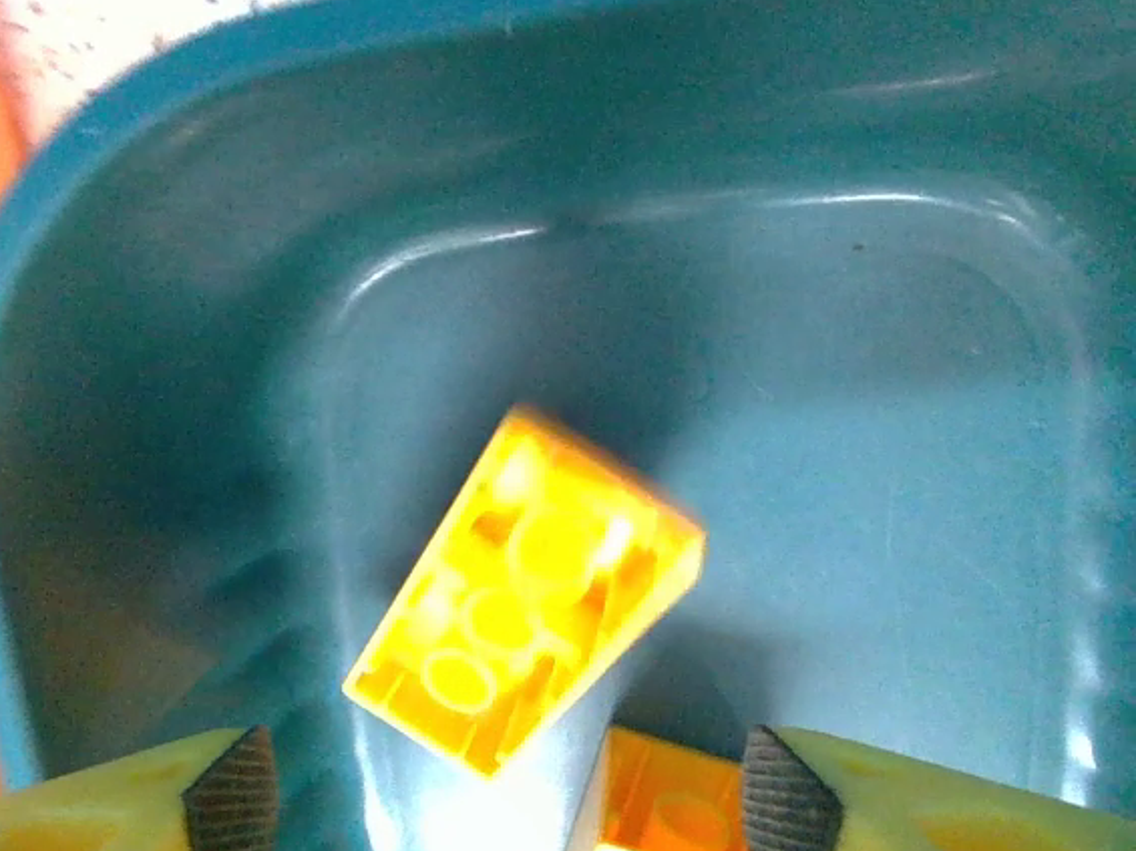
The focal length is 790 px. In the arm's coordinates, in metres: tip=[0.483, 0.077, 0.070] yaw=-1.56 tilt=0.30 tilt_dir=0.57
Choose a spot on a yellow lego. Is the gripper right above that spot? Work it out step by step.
Yellow lego: pixel (523, 590)
Where the gripper would land: (537, 658)
Error right in the picture: about -0.002 m
Error up in the picture: about 0.011 m
Picture right, in the arm's axes = (cos(yaw), sin(yaw)) = (cos(-1.56), sin(-1.56)) = (0.011, -1.000)
Picture up, in the arm's axes = (-sin(yaw), cos(yaw)) = (1.000, 0.011)
Move = error right * picture right + error up * picture up = -0.002 * (0.011, -1.000) + 0.011 * (1.000, 0.011) = (0.011, 0.002) m
New position = tip + move = (0.483, 0.077) + (0.011, 0.002) = (0.494, 0.079) m
Distance to move = sqrt(0.011^2 + 0.002^2) = 0.011 m
Lined up (within 0.02 m)? 0.011 < 0.02, so yes
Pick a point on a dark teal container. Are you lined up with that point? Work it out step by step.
Dark teal container: pixel (133, 387)
Where the gripper would land: (537, 658)
Error right in the picture: about -0.051 m
Error up in the picture: about 0.044 m
Picture right, in the arm's axes = (cos(yaw), sin(yaw)) = (cos(-1.56), sin(-1.56)) = (0.011, -1.000)
Picture up, in the arm's axes = (-sin(yaw), cos(yaw)) = (1.000, 0.011)
Move = error right * picture right + error up * picture up = -0.051 * (0.011, -1.000) + 0.044 * (1.000, 0.011) = (0.043, 0.051) m
New position = tip + move = (0.483, 0.077) + (0.043, 0.051) = (0.526, 0.128) m
Distance to move = sqrt(0.043^2 + 0.051^2) = 0.067 m
Lined up (within 0.02 m)? 0.067 >= 0.02, so no
